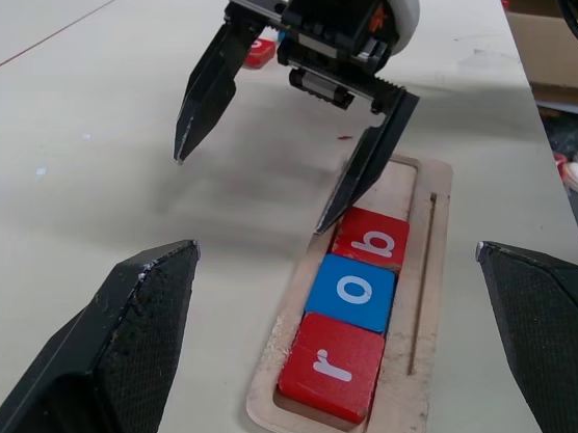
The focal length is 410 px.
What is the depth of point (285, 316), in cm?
16.1
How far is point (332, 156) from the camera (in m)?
0.24
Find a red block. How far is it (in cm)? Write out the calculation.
Location: (330, 370)
Endpoints: (291, 350), (376, 382)
Apparent size = sqrt((376 - 291)^2 + (382 - 350)^2) = 91 px
Physical size: about 3.1 cm
Depth = focal length * physical size / apparent size = 410 * 3.1 / 91 = 14.0 cm
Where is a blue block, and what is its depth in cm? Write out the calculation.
Location: (350, 292)
Endpoints: (314, 282), (391, 303)
Apparent size = sqrt((391 - 314)^2 + (303 - 282)^2) = 80 px
Physical size: about 3.2 cm
Depth = focal length * physical size / apparent size = 410 * 3.2 / 80 = 16.4 cm
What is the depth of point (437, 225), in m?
0.21
